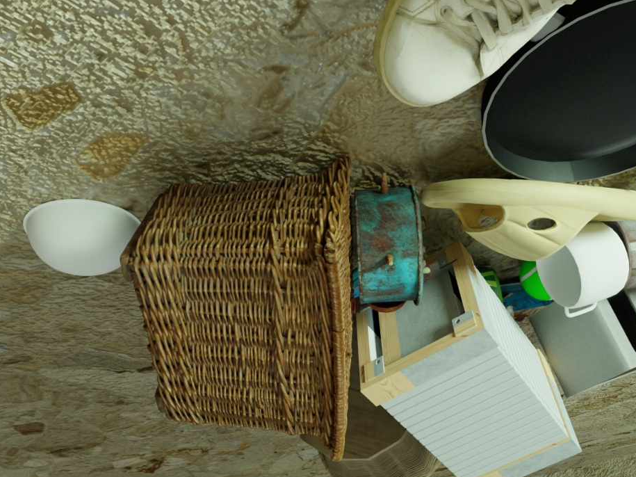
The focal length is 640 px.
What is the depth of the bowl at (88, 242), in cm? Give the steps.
Edge pixels: (22, 222), (140, 222)
Physical span ~ 11.6 cm
Span in the image = 140 - 22 = 118 px
Depth = focal length * physical span / span in the image = 640 * 11.6 / 118 = 62.9 cm
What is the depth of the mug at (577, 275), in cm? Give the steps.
Edge pixels: (550, 296), (623, 243)
Physical span ~ 10.6 cm
Span in the image = sqrt((623 - 550)**2 + (296 - 243)**2) = 90 px
Depth = focal length * physical span / span in the image = 640 * 10.6 / 90 = 75.4 cm
